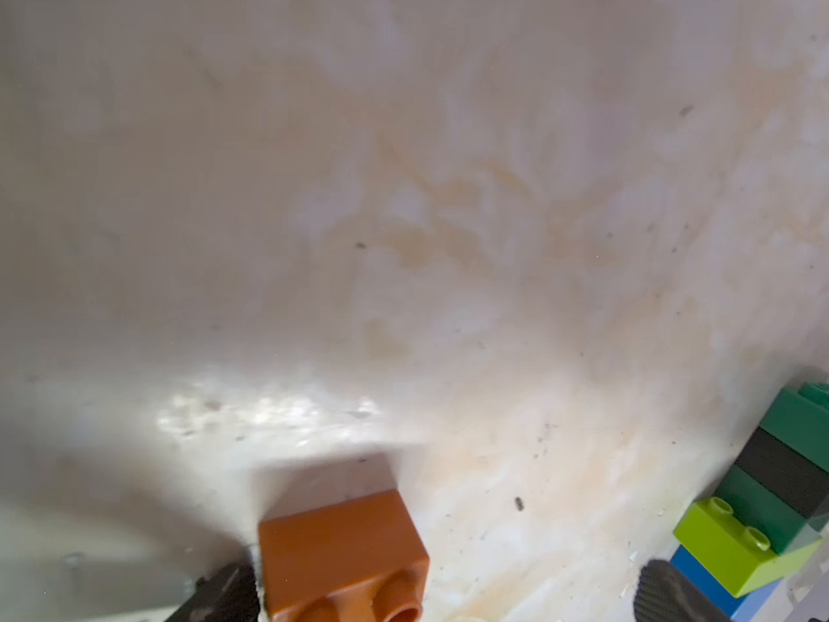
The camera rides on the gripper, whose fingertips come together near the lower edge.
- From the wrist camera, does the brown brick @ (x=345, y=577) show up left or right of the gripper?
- left
